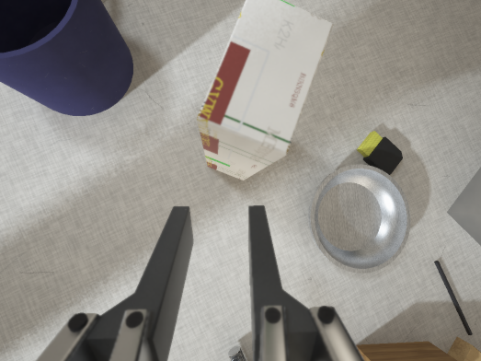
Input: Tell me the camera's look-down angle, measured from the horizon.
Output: 83 deg
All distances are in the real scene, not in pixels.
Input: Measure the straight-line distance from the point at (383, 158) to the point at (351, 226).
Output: 74 mm
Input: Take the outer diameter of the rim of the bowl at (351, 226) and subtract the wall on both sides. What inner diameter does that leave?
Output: 89 mm
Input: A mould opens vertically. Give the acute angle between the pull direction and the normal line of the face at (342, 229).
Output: 0 deg
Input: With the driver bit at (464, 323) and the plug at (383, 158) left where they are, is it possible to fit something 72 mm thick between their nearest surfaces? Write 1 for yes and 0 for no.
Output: 1
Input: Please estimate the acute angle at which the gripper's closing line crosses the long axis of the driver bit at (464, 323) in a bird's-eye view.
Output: 66 deg
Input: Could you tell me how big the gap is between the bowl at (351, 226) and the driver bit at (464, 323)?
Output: 60 mm
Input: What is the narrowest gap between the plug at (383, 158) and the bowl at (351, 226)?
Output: 10 mm
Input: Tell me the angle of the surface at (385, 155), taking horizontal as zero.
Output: 0 deg
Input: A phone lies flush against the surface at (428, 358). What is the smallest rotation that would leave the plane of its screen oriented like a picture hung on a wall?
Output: 0 deg
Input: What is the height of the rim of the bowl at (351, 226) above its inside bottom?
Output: 20 mm
